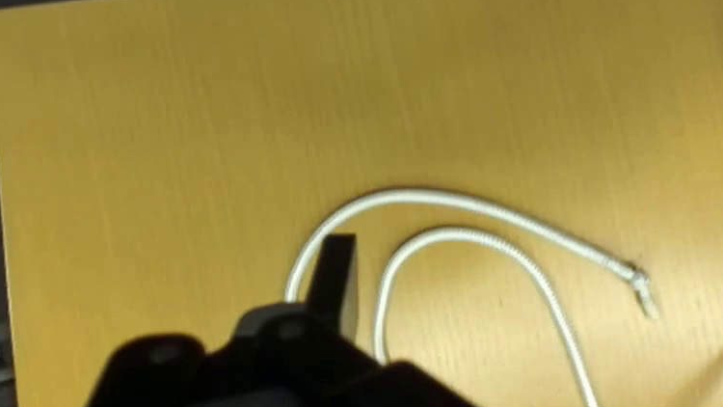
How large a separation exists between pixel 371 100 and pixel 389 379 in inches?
11.44

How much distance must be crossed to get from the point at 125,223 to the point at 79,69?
0.09 metres

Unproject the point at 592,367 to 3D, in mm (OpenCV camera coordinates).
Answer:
(120, 85, 364)

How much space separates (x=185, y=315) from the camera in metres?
0.40

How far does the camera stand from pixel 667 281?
35.7 centimetres

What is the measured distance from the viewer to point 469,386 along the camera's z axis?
37.5 centimetres

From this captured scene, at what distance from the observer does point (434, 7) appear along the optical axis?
1.212 feet

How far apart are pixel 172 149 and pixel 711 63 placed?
29.0 centimetres

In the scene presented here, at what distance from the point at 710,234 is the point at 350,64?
0.682ft

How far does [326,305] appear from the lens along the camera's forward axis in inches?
5.03

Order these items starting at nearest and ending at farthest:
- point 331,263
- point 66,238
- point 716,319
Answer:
point 331,263
point 716,319
point 66,238

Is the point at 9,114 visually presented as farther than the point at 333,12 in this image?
Yes

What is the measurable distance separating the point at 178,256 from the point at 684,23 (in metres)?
0.30

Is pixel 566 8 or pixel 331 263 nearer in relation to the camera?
pixel 331 263

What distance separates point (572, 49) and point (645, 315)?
143 mm

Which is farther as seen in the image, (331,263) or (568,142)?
(568,142)

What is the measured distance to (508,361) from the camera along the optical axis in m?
0.37

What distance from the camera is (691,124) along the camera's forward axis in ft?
1.15

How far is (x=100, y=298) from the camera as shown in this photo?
1.325ft

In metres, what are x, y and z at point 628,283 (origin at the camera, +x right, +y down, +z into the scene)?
(0.138, 0.041, 0.360)

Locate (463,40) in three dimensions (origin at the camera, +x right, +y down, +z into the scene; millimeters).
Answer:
(54, -87, 368)

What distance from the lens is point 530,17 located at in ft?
1.19

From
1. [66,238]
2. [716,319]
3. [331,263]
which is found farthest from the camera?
[66,238]
